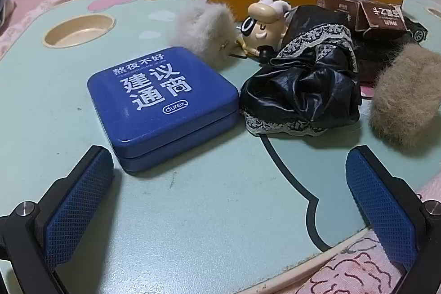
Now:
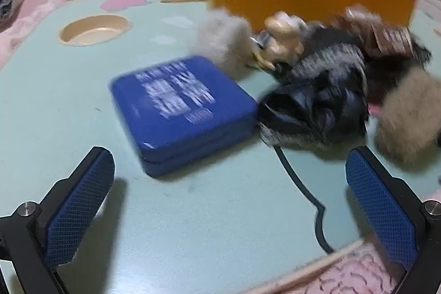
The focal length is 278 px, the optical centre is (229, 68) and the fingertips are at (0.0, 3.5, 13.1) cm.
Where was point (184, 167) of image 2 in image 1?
[165, 162]
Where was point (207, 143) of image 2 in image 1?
[186, 136]
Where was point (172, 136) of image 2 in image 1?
[149, 131]
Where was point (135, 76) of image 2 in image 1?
[113, 72]
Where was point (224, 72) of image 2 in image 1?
[205, 61]
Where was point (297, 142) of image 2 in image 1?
[285, 130]
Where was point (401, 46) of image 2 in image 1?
[393, 22]
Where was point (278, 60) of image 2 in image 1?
[262, 45]
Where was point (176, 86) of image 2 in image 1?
[154, 78]
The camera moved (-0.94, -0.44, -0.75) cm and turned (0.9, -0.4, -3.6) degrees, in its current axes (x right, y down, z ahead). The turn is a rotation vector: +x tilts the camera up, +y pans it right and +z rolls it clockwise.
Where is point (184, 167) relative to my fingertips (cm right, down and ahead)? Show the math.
In image 1: (165, 162)
Lens distortion: too large to triangulate
Depth ≈ 12.7 cm
Right of the camera ≈ -2.2 cm
Down from the camera ≈ 4.7 cm
Offset = (right, down, depth) - fingertips = (-2.2, 4.7, 12.7) - (0.0, 3.5, 13.1) = (-2.2, 1.2, -0.4) cm
Is that point where the fingertips would close? maybe
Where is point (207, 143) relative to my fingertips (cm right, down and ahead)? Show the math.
In image 1: (186, 136)
Lens distortion: small
Corrected for the turn = (186, 136) rotated by (-0.9, 0.4, 3.6) degrees = (183, 138)
Disparity in x = 183 - 207 = -24 px
Pixels from centre = 183 - 229 = -46 px
Depth = (focal length * move right - pixels from centre * move ahead) / disparity = (278 * (-0.94) - (-46) * (-0.75)) / (-24) = (-261.32 - 34.5) / (-24) = -295.82 / (-24) = 12.3 cm
Right of the camera = (x - centre x) * depth / focal length = (207 - 229) * 12.3 / 278 = -1.0 cm
Down from the camera = (y - centre y) * depth / focal length = (143 - 68) * 12.3 / 278 = 3.3 cm
Offset = (right, down, depth) - fingertips = (-1.0, 3.3, 12.3) - (0.0, 3.5, 13.1) = (-1.0, -0.2, -0.8) cm
Is that point where the fingertips would close? yes
